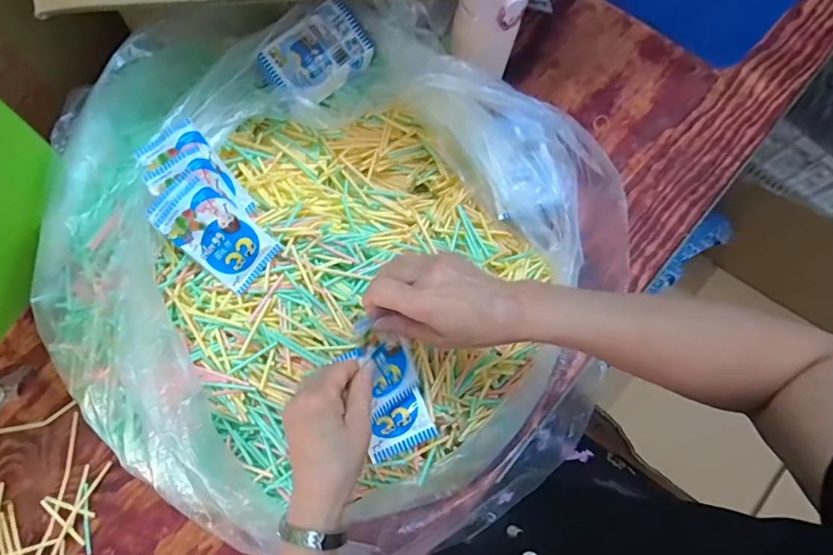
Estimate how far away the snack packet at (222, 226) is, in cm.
45.4
